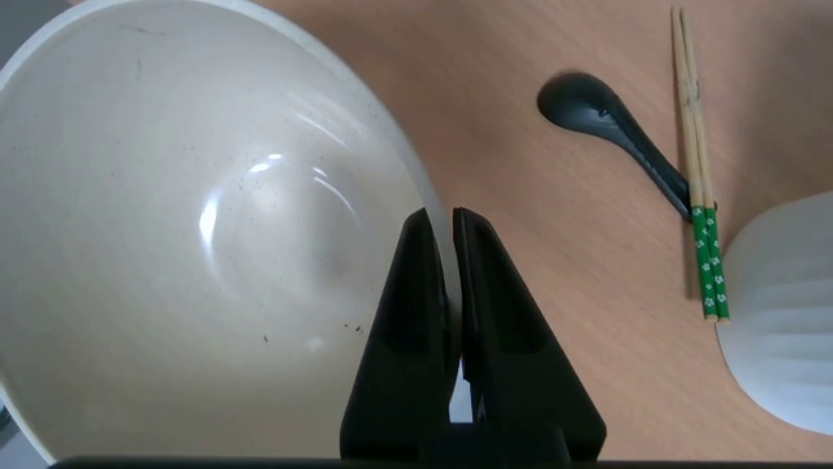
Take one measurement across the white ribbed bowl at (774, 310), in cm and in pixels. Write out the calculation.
Actual size ≈ 12.8 cm
Endpoints: (774, 207), (774, 414)
Apparent size = 414 − 207 = 207 px
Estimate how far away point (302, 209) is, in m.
0.163
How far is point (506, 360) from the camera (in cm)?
7.5
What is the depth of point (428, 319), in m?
0.083
